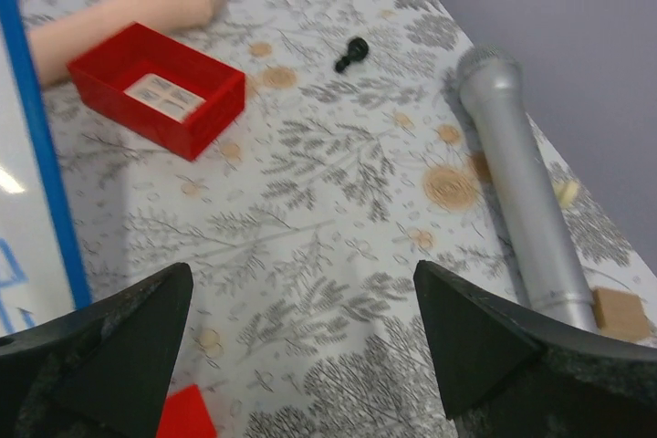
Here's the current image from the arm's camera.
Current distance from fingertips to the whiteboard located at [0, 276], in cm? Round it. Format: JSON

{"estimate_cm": 11}

